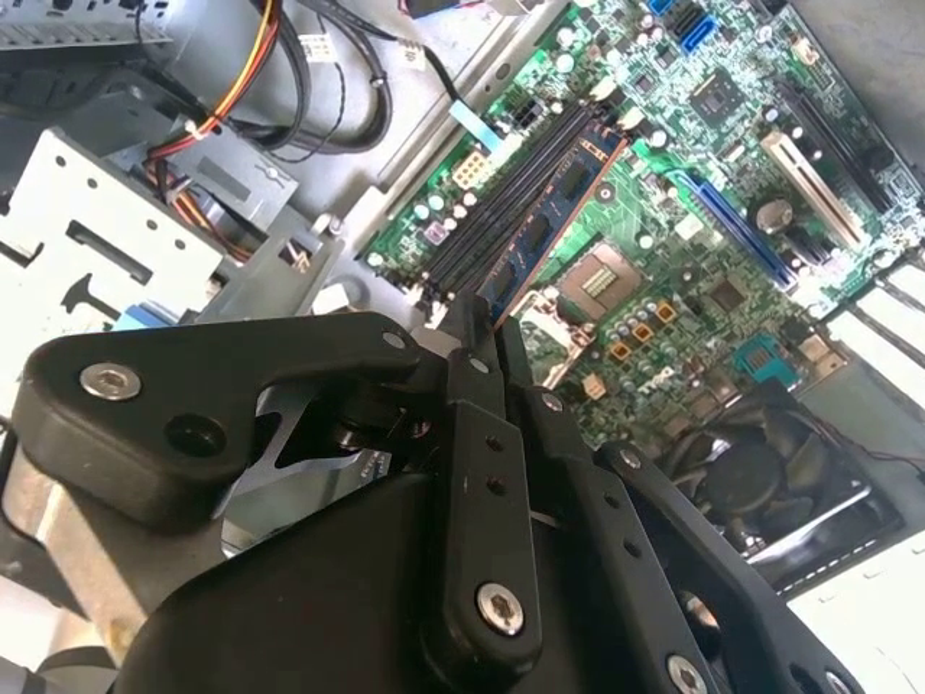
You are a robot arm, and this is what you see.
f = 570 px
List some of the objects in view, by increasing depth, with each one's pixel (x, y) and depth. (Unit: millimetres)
1. black cable bundle: [99, 84]; 231 mm
2. black cooling fan: [763, 473]; 292 mm
3. black cable bundle: [276, 138]; 297 mm
4. black cable bundle: [377, 126]; 315 mm
5. green computer motherboard: [753, 194]; 321 mm
6. black cable bundle: [464, 262]; 337 mm

